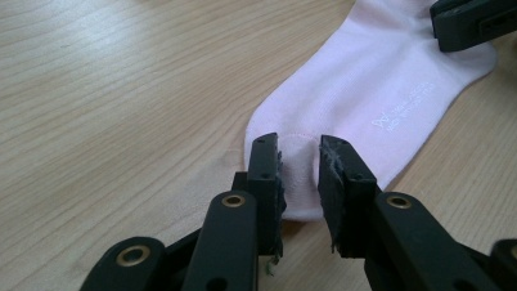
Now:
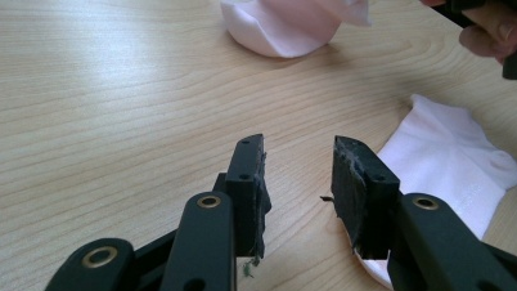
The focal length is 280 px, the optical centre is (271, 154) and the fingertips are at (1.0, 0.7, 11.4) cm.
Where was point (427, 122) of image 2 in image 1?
[376, 14]
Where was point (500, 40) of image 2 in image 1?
out of view
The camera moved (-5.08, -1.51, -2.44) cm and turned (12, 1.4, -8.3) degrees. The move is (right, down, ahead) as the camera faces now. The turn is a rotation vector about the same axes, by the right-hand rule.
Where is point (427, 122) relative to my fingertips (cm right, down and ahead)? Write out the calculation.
In image 1: (376, 14)
Lens distortion: small
Corrected for the turn = (376, 14) rotated by (-12, -1.4, 8.3) degrees = (375, 96)
Shift in x = 375 - 427 = -52 px
Pixels from centre = 375 - 271 = 104 px
Depth = (focal length * move right - pixels from centre * move ahead) / shift = (280 * (-5.08) - 104 * (-2.44)) / (-52) = (-1422.4 - (-253.76)) / (-52) = -1168.64 / (-52) = 22.5 cm
Right of the camera = (x - centre x) * depth / focal length = (427 - 271) * 22.5 / 280 = 12.5 cm
Down from the camera = (y - centre y) * depth / focal length = (122 - 154) * 22.5 / 280 = -2.6 cm
From the fingertips = (right, down, depth) - fingertips = (12.5, -2.6, 22.5) - (1.0, 0.7, 11.4) = (11.5, -3.3, 11.1) cm
If I closed now, would that point be between the fingertips? no
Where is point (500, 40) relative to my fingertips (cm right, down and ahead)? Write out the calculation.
In image 1: out of view, so can't triangulate
Depth by eye ≈ 18.2 cm
Right of the camera ≈ 15.1 cm
Down from the camera ≈ -7.5 cm
From the fingertips = (right, down, depth) - fingertips = (15.1, -7.5, 18.2) - (1.0, 0.7, 11.4) = (14.1, -8.2, 6.8) cm
If I closed now, would that point be between the fingertips? no
